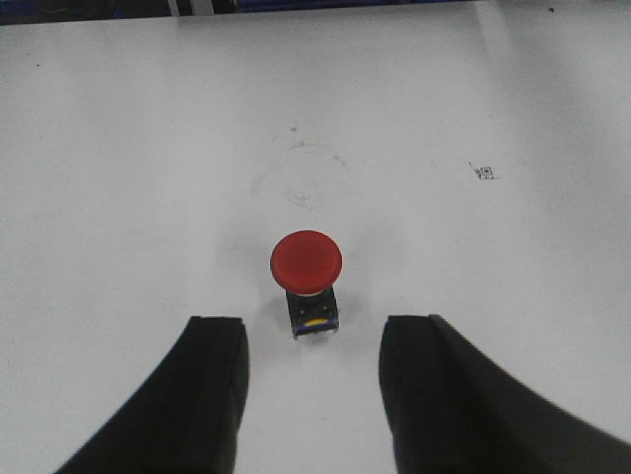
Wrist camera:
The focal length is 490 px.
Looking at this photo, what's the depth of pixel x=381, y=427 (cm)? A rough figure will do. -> 29
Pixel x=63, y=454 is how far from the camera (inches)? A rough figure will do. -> 11
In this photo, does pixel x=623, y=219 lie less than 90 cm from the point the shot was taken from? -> Yes
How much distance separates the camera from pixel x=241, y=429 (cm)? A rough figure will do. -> 29
